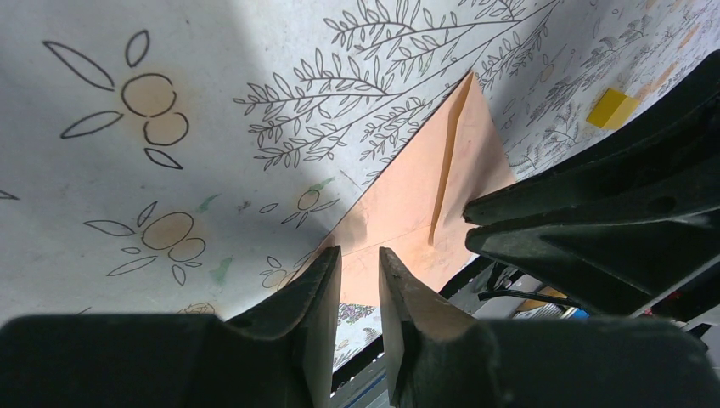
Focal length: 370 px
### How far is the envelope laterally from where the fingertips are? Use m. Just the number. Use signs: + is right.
0.042

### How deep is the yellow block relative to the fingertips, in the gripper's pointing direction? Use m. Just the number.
0.127

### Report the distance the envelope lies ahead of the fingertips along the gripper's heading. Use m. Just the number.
0.040

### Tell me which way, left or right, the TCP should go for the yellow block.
right

